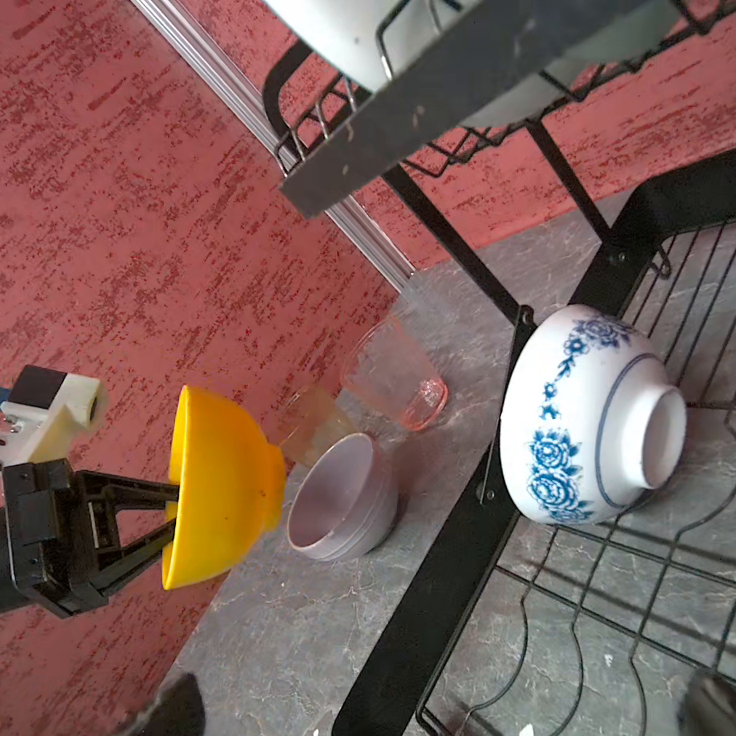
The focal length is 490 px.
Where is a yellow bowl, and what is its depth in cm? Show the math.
Pixel: (228, 465)
Edge pixels: (179, 488), (282, 496)
Apparent span = √((282 - 179)² + (496 - 488)²) = 103 px
Physical span ≈ 6.1 cm
Distance from the camera = focal length · physical span / apparent span = 490 · 6.1 / 103 = 29.0 cm
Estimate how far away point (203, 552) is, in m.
0.264
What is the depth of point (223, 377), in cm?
70.4
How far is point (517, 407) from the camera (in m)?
0.239
